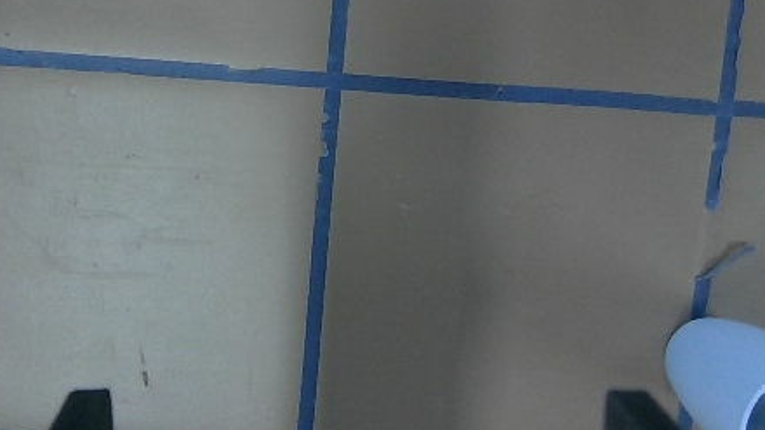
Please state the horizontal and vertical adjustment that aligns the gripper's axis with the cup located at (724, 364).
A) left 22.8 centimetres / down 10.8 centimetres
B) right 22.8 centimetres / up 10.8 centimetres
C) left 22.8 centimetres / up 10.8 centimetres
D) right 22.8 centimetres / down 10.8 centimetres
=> D
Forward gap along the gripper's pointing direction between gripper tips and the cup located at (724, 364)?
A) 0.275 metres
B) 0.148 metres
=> A
